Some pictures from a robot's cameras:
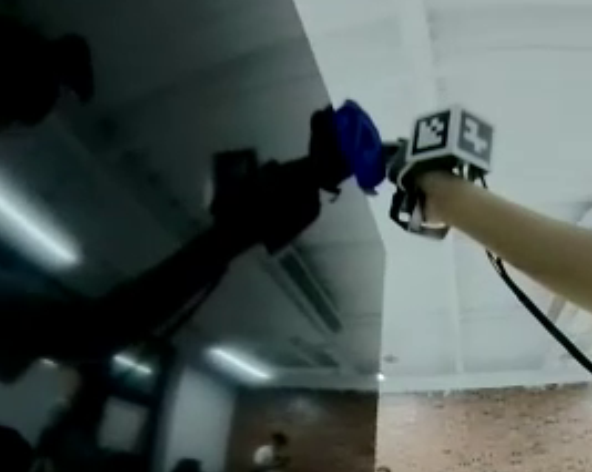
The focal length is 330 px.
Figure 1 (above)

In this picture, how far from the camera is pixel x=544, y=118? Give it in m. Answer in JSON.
{"estimate_m": 1.39}
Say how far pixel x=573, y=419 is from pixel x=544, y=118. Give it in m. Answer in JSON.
{"estimate_m": 3.66}
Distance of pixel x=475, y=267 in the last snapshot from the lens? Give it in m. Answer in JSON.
{"estimate_m": 2.38}
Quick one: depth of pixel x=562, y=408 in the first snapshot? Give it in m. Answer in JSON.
{"estimate_m": 2.80}
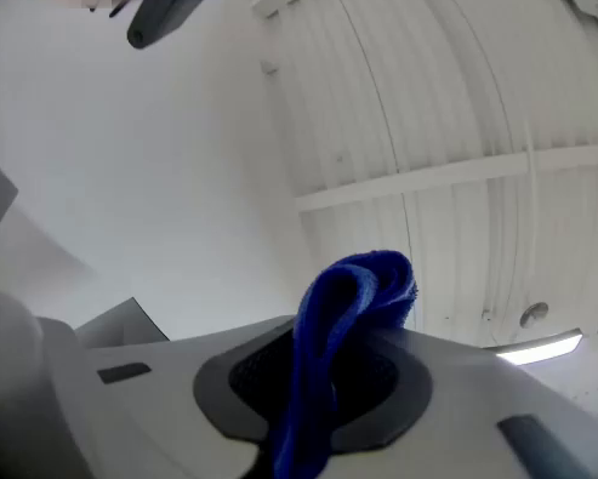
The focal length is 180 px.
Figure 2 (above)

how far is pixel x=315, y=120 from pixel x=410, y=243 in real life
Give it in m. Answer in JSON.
{"estimate_m": 1.01}
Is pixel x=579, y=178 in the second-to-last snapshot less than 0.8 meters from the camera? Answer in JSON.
{"estimate": false}
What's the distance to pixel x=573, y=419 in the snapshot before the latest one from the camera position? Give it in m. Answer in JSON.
{"estimate_m": 2.63}
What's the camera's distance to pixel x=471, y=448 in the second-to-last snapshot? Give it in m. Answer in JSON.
{"estimate_m": 3.08}
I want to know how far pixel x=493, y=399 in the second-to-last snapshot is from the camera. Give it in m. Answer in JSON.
{"estimate_m": 3.36}
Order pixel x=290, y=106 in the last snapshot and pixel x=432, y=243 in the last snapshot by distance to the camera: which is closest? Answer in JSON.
{"estimate": "pixel x=432, y=243 in the last snapshot"}
